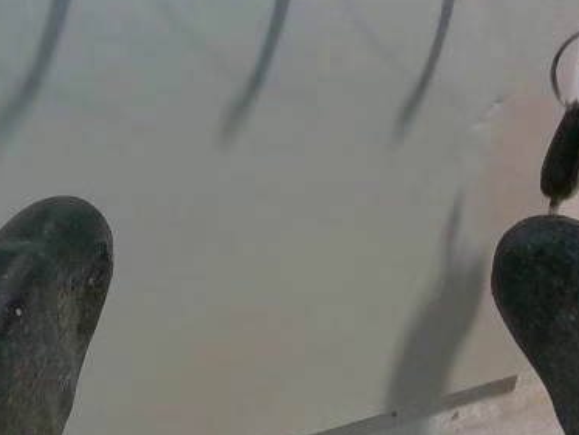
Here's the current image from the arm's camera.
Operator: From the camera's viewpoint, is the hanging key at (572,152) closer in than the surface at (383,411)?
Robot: yes
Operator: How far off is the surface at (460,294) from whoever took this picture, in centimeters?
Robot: 25.6 centimeters
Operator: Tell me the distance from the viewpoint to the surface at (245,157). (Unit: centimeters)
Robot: 19.5 centimeters
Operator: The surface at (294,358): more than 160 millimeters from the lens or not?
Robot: yes
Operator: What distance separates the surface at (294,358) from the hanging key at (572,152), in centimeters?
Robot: 11.8 centimeters
